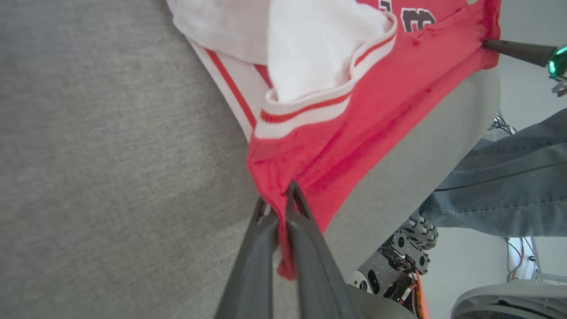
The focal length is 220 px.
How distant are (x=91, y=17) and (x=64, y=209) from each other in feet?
0.306

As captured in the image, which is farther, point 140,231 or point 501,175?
point 501,175

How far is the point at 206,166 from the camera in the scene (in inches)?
4.69

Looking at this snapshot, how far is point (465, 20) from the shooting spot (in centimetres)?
28.0

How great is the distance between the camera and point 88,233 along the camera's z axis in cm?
9.6

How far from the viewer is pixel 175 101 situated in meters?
0.115

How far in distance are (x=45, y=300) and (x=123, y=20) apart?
0.447 ft

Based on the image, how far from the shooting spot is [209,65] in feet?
0.392

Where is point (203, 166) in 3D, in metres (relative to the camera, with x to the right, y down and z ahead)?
(-0.043, 0.008, 0.119)

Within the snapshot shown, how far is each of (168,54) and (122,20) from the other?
0.090 ft

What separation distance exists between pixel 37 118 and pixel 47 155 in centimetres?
1.7

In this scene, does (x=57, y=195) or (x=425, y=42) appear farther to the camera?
(x=425, y=42)

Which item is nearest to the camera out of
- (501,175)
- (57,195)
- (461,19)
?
(57,195)

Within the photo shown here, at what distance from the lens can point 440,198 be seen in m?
0.619

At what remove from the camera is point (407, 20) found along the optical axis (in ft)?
0.709

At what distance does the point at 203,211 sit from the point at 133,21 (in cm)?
10.7

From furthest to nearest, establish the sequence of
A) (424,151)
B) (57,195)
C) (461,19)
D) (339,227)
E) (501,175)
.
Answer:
(501,175) → (461,19) → (424,151) → (339,227) → (57,195)

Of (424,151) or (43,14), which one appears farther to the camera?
(424,151)

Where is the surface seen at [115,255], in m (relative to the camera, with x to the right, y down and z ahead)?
(-0.078, 0.049, 0.100)

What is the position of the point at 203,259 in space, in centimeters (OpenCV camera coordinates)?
(-4.2, 5.8, 11.7)

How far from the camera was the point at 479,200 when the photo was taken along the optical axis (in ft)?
1.784

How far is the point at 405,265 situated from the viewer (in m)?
0.561

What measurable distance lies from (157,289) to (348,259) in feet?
0.429
